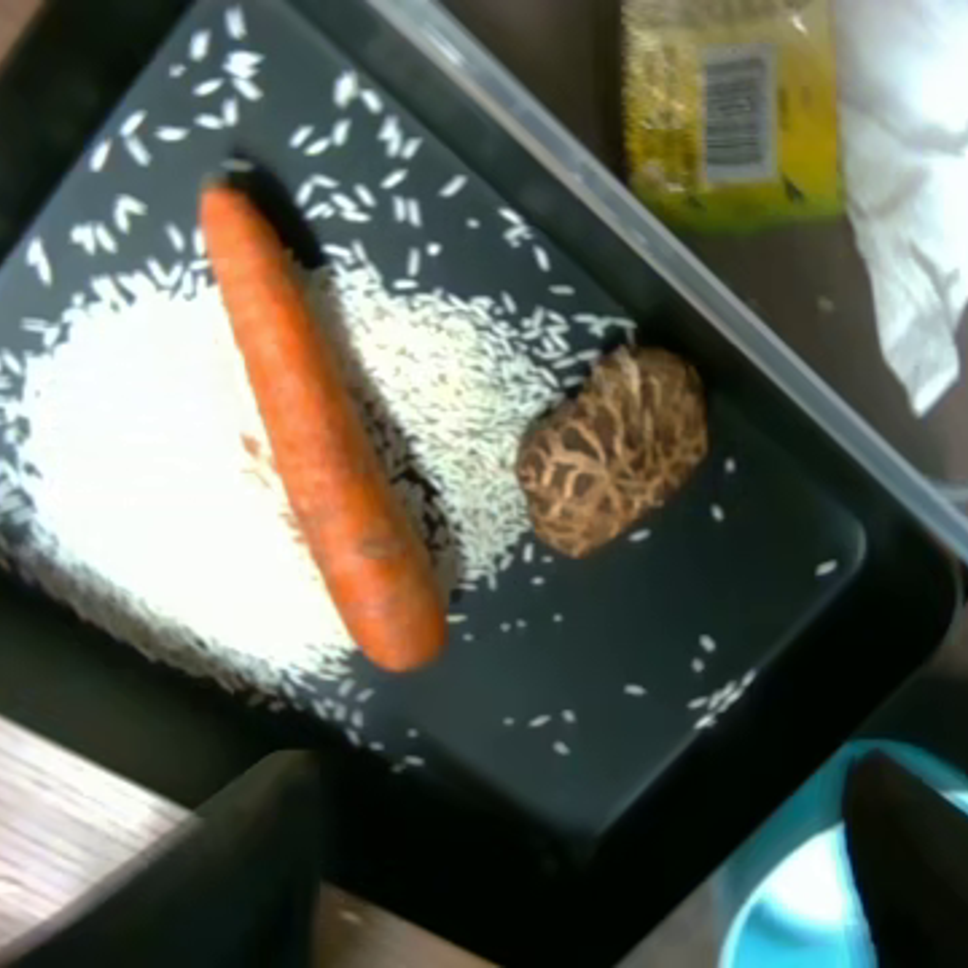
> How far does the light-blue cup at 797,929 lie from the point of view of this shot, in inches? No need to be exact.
That's 13 inches.
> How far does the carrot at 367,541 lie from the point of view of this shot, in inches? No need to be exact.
That's 9 inches.
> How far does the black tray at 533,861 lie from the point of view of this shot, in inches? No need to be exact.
That's 12 inches.
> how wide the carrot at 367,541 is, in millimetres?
I'd estimate 23 millimetres.
